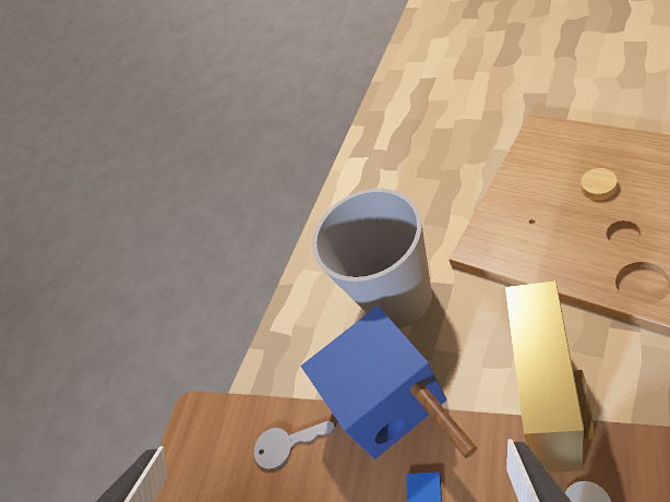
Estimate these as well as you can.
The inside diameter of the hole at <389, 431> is 0.021 meters.
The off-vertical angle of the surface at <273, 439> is 90 deg.
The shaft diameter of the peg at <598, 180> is 0.024 meters.
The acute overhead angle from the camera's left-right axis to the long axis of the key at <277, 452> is 4 deg.
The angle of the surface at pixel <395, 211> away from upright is 8 deg.
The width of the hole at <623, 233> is 0.022 meters.
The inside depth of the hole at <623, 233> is 0.007 meters.
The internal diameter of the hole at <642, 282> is 0.032 meters.
